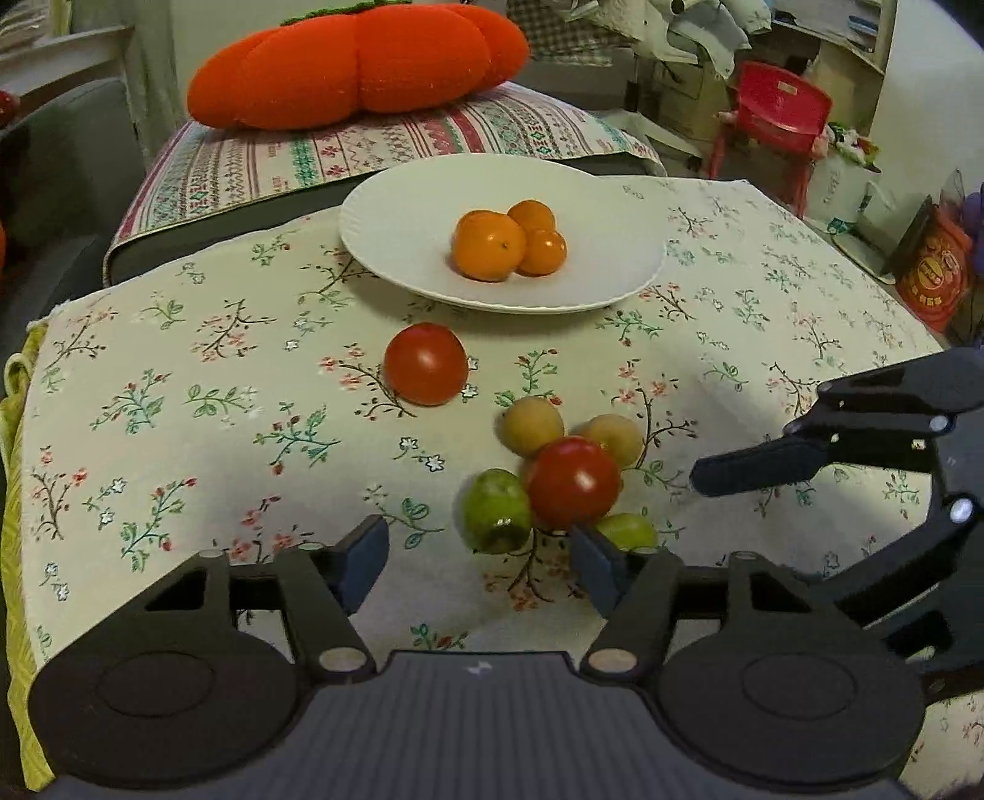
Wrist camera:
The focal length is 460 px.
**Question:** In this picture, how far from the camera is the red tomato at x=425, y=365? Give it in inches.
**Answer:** The depth is 8.3 inches.

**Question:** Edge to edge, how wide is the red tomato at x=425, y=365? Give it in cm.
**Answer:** The red tomato at x=425, y=365: about 4.0 centimetres.

